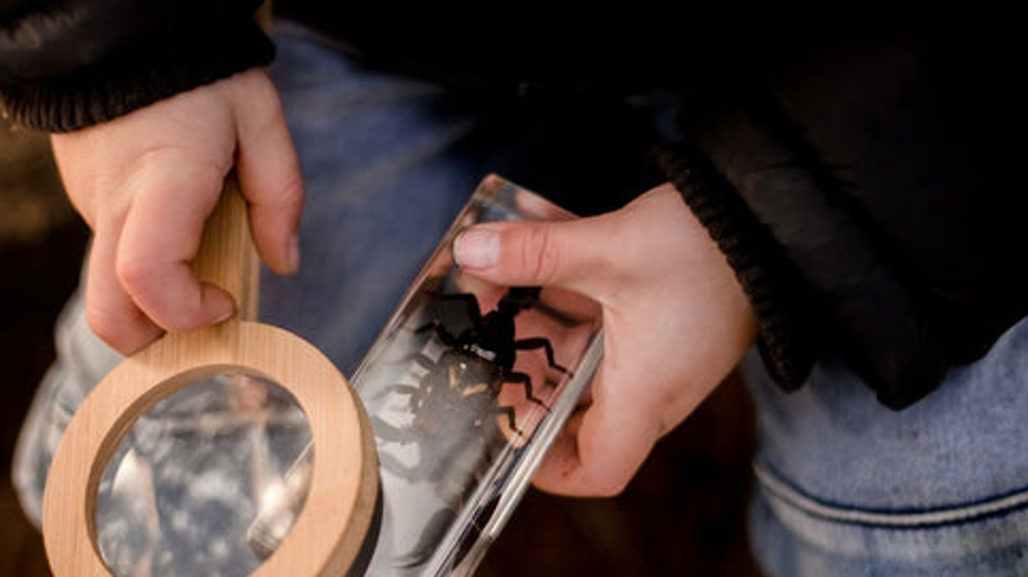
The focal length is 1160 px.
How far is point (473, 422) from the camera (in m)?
0.28
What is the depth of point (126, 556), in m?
0.23
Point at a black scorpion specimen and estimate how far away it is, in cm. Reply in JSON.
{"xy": [462, 399], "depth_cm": 27.7}
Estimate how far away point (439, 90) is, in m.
0.32
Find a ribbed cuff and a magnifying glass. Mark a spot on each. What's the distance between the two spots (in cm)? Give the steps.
Ribbed cuff: at (130, 84), depth ≈ 26.3 cm
Magnifying glass: at (269, 446), depth ≈ 25.1 cm
Gap in the image plane ≈ 8.8 cm
Depth gap = 26.3 − 25.1 = 1.2 cm
Total distance = √(gap in the image plane² + depth gap²) = √(8.8² + 1.2²) = 8.9 cm
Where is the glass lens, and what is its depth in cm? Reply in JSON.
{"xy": [205, 486], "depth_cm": 25.5}
